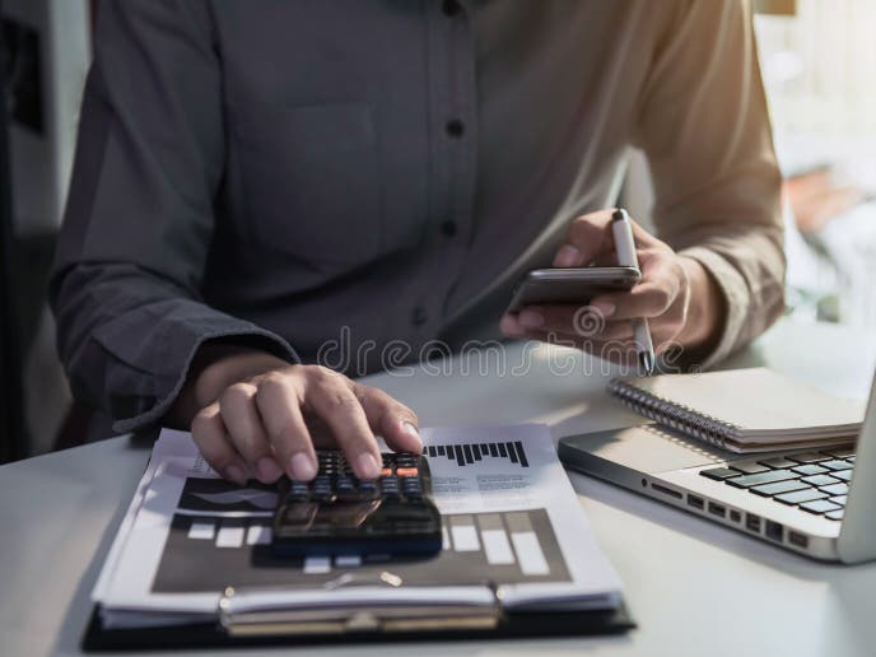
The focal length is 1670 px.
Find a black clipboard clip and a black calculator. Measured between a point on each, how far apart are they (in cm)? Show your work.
Black clipboard clip: pixel (352, 616), depth ≈ 73.0 cm
Black calculator: pixel (359, 511), depth ≈ 79.9 cm
Gap in the image plane ≈ 3.9 cm
Depth gap = 79.9 − 73.0 = 6.9 cm
Distance = √(gap in the image plane² + depth gap²) = √(3.9² + 6.9²) = 7.9 cm
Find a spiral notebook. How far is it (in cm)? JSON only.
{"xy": [744, 409], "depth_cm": 97.1}
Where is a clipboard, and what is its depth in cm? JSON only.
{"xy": [357, 625], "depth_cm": 72.7}
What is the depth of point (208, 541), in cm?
78.7
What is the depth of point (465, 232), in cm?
132.2
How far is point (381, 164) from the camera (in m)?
1.29
